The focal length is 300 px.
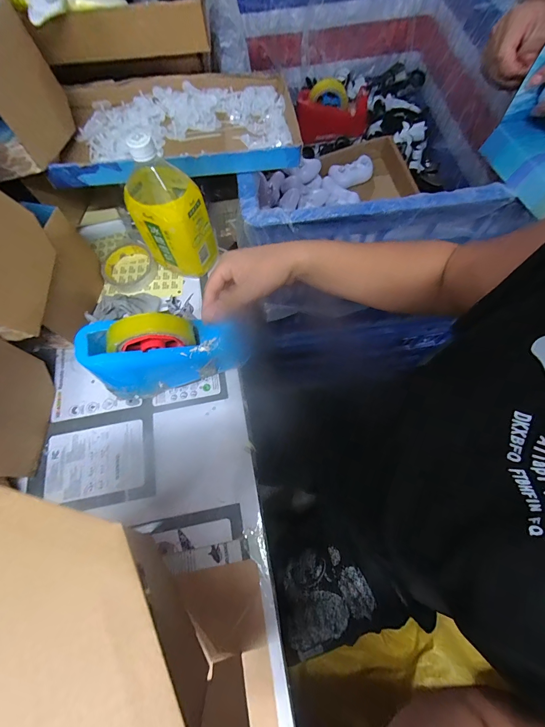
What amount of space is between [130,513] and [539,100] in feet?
2.53

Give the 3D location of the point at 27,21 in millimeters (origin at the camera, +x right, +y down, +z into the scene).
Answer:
(-327, -456, 400)

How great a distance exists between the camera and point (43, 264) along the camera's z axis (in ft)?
1.25

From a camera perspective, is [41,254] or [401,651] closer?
[41,254]

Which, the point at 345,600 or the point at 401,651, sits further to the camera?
the point at 401,651

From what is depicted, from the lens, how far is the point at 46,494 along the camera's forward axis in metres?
0.39

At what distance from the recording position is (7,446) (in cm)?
36.4

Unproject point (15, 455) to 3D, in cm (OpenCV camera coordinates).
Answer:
(-32.0, 11.5, 37.3)

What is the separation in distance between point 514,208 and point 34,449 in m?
0.78

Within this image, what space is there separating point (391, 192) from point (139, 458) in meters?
0.88

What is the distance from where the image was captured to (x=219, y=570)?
13.88 inches

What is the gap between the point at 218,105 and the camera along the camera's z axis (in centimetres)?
51.0

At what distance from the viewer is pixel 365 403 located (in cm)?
63.5

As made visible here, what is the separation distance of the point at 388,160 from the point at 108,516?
3.162 feet

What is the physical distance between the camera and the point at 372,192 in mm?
797

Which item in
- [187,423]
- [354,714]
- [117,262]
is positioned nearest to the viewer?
[187,423]

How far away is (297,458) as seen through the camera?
0.63 meters

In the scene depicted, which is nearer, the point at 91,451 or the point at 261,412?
the point at 91,451

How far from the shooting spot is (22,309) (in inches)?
13.98

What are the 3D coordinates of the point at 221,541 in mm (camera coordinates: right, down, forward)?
(-62, 217, 365)

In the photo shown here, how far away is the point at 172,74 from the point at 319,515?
2.650 ft

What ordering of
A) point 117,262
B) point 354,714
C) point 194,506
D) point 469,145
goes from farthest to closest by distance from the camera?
point 469,145 > point 354,714 > point 117,262 > point 194,506

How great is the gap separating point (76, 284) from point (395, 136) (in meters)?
0.96
